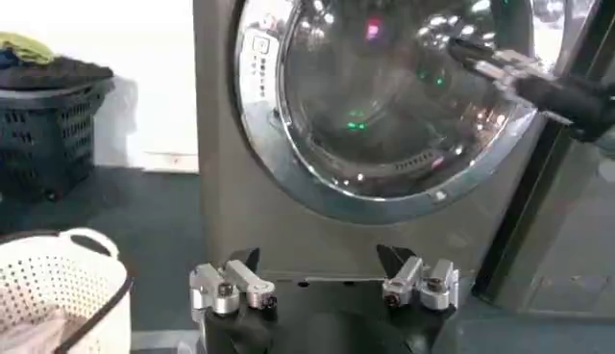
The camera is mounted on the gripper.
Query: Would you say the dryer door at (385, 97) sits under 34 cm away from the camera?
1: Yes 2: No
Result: 2
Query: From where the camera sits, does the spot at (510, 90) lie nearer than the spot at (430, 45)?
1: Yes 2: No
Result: 1
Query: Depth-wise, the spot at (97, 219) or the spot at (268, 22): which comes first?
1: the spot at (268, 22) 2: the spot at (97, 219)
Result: 1
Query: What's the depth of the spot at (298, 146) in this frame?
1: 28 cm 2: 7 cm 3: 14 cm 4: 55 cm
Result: 4
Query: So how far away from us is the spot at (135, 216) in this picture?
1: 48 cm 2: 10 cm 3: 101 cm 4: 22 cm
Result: 3
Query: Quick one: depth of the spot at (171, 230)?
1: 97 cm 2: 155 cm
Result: 1
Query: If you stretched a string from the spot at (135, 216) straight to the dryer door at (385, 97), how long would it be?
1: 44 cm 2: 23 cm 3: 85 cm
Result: 3
